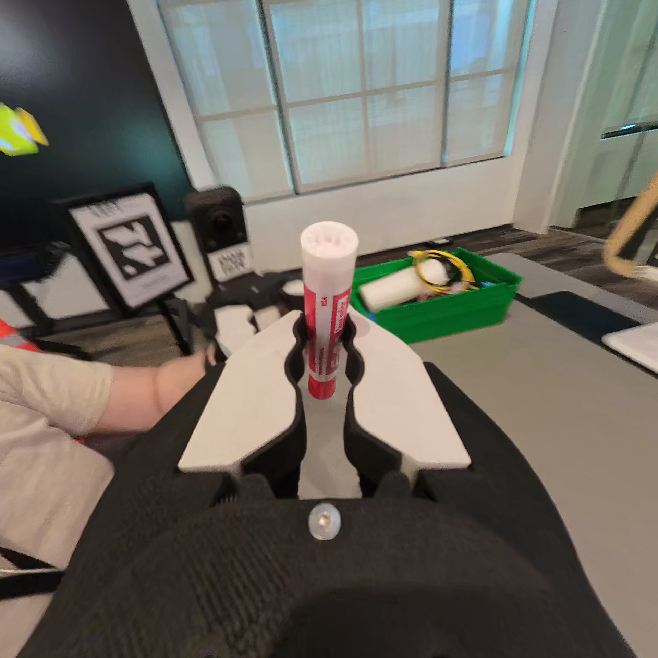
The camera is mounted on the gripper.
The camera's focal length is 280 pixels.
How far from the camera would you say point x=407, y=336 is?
Approx. 0.54 meters
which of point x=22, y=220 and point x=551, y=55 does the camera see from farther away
Point x=551, y=55
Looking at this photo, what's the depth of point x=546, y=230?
Approx. 2.93 meters
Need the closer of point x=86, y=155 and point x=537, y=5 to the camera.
Point x=86, y=155
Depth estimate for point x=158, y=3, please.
Approx. 1.96 meters
